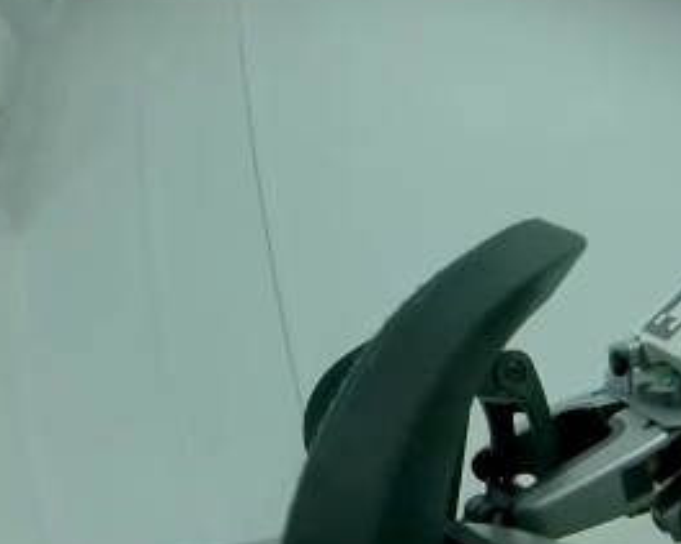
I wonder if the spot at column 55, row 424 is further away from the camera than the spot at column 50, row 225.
No.
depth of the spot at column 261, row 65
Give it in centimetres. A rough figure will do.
The camera is separated from the spot at column 261, row 65 by 110 cm.
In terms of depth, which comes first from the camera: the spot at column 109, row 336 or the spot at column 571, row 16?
Between the spot at column 109, row 336 and the spot at column 571, row 16, the one closer to the camera is the spot at column 109, row 336.
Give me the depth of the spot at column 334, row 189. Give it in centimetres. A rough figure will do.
By my estimate, the spot at column 334, row 189 is 99 cm from the camera.
